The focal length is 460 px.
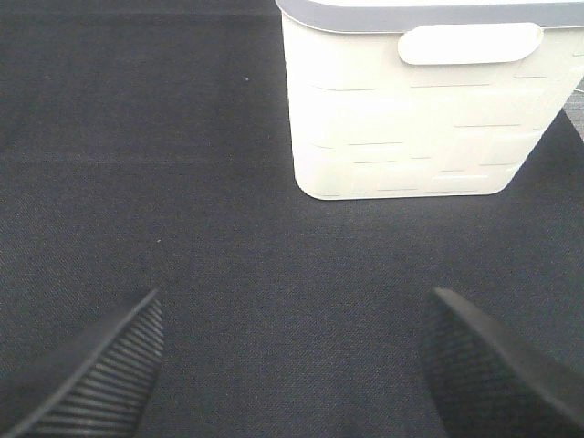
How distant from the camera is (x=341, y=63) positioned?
28.9cm

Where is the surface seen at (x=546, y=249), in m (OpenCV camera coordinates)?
(0.216, 0.040, 0.393)

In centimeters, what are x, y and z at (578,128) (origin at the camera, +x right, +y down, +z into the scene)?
(30.5, -8.0, 49.0)

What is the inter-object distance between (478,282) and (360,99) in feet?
0.591

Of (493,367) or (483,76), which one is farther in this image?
(483,76)

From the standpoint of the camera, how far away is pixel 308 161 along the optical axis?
382 millimetres

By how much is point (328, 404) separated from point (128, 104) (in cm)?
37.4

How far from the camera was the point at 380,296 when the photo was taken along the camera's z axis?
365mm

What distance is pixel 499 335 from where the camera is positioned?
89 mm

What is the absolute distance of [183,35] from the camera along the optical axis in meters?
0.587

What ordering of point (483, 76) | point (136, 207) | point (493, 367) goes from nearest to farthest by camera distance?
point (493, 367), point (483, 76), point (136, 207)

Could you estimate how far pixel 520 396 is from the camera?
77 millimetres

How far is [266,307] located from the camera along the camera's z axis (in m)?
0.360

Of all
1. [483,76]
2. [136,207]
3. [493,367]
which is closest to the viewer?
[493,367]

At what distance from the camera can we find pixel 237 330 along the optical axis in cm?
34.8

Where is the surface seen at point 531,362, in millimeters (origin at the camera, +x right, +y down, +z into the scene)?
(42, 28, 80)

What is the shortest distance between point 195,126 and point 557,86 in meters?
0.331

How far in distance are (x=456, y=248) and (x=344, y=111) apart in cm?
16.2

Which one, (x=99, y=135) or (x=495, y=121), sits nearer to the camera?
(x=495, y=121)

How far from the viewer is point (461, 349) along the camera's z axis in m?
0.095

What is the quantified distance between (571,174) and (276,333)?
325 mm

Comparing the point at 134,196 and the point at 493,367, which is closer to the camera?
the point at 493,367

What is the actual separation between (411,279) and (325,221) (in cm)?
9.0
